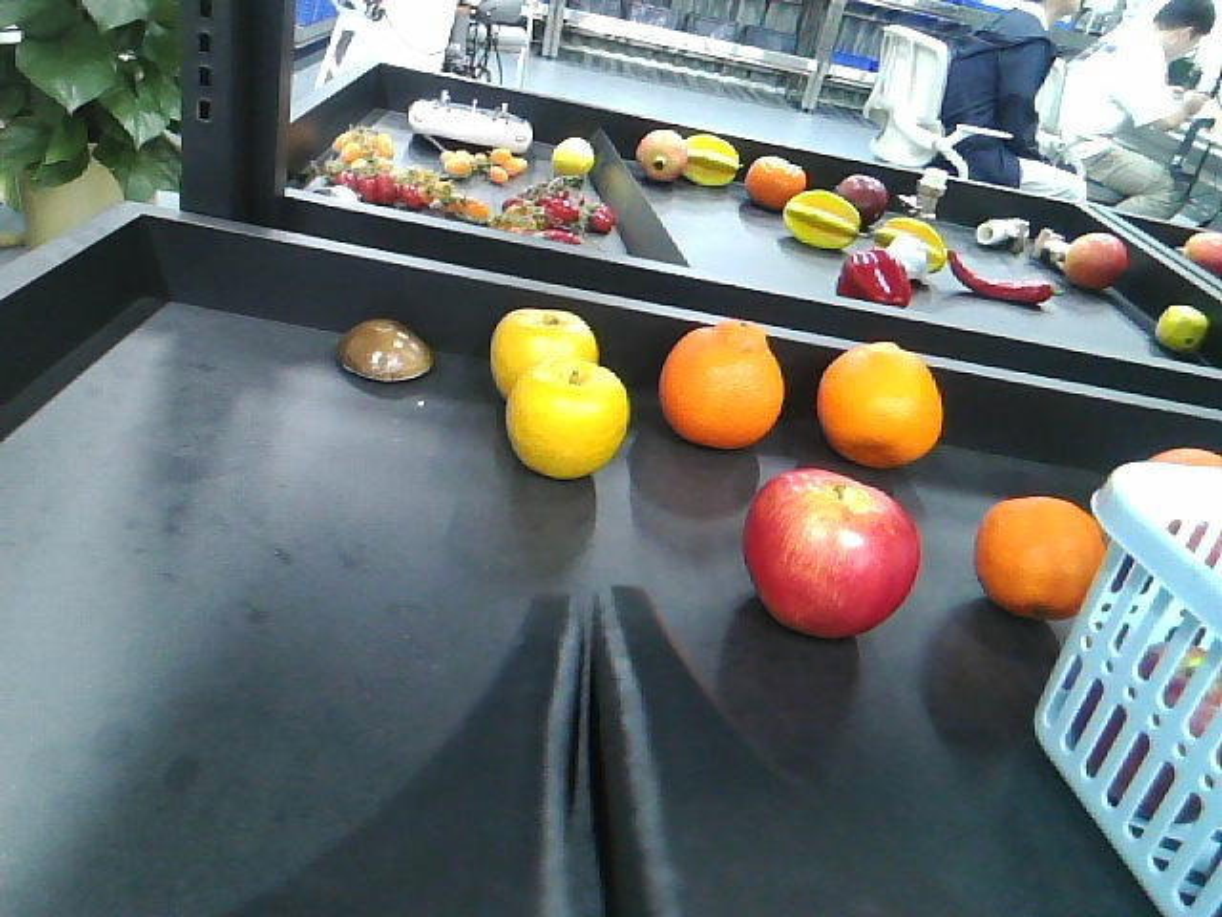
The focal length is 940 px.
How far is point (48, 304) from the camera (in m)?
0.63
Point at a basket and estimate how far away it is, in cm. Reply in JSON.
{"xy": [1127, 725], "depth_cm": 43.0}
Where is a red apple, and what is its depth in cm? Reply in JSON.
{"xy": [1096, 256], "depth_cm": 132.3}
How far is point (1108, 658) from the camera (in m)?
0.44
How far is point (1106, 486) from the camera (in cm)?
44.8
